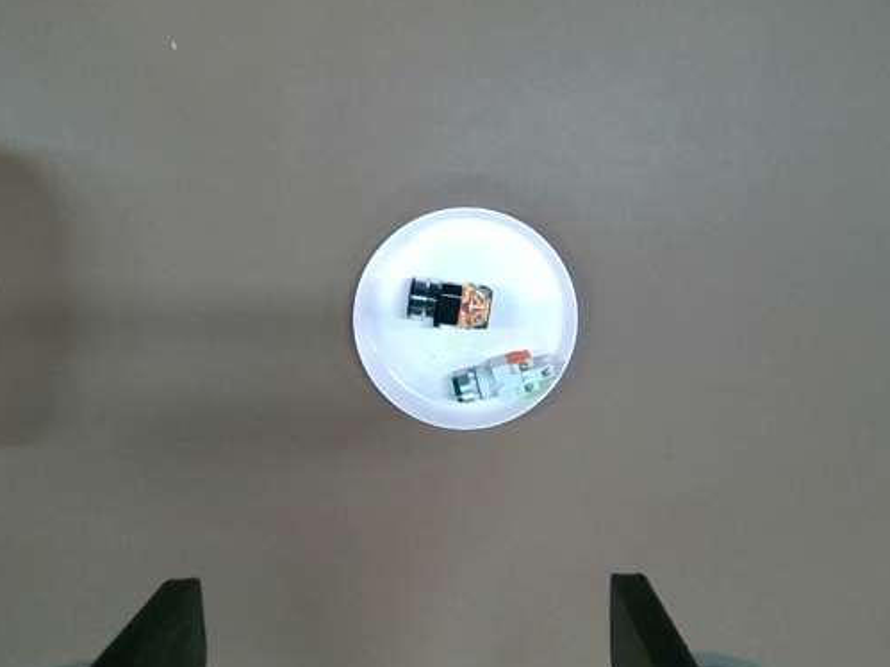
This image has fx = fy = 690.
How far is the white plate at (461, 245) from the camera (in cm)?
57.5
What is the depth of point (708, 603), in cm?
63.3
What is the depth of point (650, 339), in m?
0.590
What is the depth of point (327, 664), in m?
0.645
